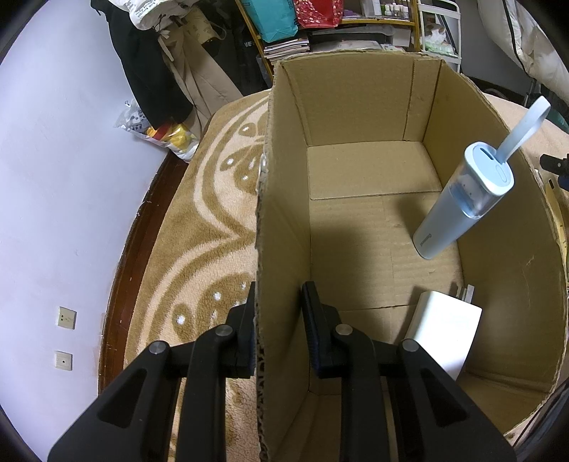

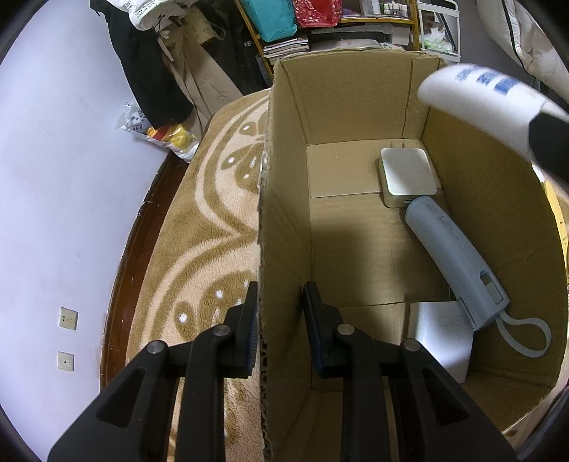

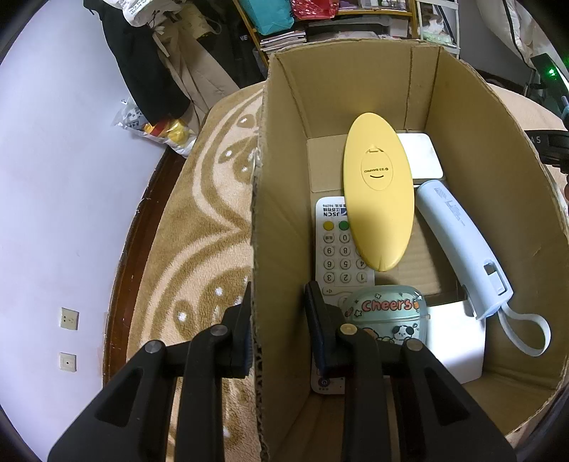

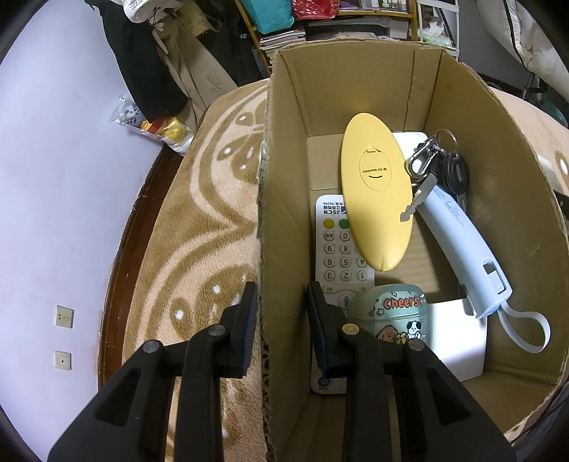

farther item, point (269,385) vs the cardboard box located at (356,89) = cardboard box located at (356,89)
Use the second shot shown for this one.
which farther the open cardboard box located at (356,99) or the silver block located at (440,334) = open cardboard box
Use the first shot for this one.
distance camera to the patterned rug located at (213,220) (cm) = 25.4
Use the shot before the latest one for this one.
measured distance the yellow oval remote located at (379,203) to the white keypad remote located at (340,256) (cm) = 4.7
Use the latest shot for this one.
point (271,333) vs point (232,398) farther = point (232,398)
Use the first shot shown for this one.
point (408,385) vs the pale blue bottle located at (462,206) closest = point (408,385)
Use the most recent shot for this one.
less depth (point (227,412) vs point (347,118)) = point (227,412)
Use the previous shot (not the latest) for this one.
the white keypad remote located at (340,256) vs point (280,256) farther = white keypad remote located at (340,256)
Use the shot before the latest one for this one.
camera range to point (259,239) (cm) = 7.4
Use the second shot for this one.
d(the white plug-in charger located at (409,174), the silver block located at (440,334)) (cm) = 12.7
